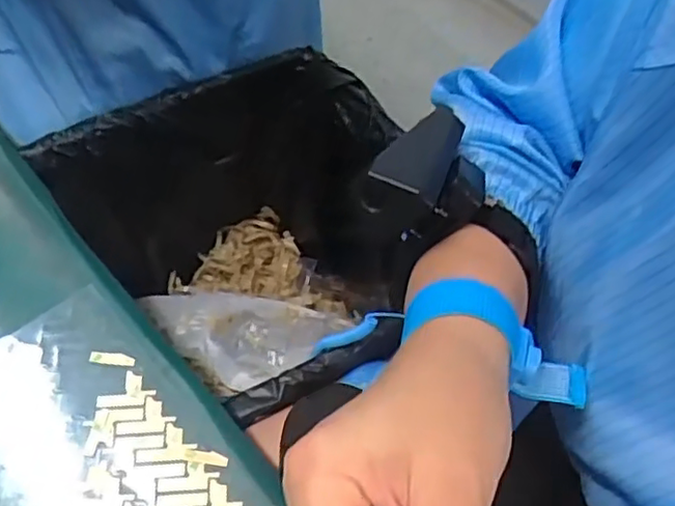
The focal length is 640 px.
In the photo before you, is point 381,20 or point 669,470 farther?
point 381,20

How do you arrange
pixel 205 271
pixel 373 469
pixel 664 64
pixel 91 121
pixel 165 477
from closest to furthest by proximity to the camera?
pixel 373 469 → pixel 664 64 → pixel 165 477 → pixel 91 121 → pixel 205 271

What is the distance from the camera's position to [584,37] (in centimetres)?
29.2

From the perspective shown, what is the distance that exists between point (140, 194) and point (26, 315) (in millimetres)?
349

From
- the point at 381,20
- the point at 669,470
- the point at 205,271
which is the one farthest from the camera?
the point at 381,20

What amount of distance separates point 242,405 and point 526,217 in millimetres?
247

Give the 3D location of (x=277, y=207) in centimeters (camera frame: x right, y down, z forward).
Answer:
(-7.2, -5.4, 76.9)

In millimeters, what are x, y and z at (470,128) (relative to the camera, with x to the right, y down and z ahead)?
(65, -62, 320)

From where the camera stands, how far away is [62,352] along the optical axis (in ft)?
1.021

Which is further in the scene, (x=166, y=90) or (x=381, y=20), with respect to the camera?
(x=381, y=20)

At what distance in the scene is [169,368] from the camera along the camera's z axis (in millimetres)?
310

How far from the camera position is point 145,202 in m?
0.669

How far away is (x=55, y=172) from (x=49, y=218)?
26.4 cm

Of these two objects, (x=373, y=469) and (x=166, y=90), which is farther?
(x=166, y=90)

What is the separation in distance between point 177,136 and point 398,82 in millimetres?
1243

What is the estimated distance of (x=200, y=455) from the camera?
0.959 feet

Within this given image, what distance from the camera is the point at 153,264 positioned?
74.1 centimetres

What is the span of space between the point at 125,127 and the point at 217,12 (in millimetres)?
135

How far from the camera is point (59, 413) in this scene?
297 millimetres

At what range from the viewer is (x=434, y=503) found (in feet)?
0.613

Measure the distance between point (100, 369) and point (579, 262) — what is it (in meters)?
0.226

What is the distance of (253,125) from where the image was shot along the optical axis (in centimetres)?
65.5

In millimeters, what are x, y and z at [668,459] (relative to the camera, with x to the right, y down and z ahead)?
(127, 79, 250)
